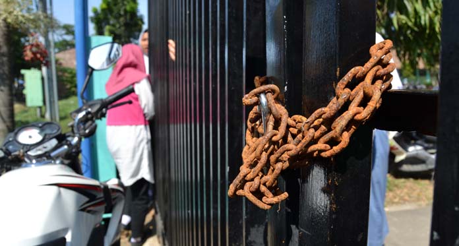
**Question:** Before I go further, how long is the motorcycle mirror @ (101, 61)?
**Answer:** 0.24 m

**Question:** Which is nearer in depth, the motorcycle mirror @ (101, 61) or the rusty chain @ (306, 129)?
**Answer:** the rusty chain

**Question:** Can you estimate how far the motorcycle mirror @ (101, 61) is from the rusty chain @ (306, 129)?
**Answer:** 1.30 m

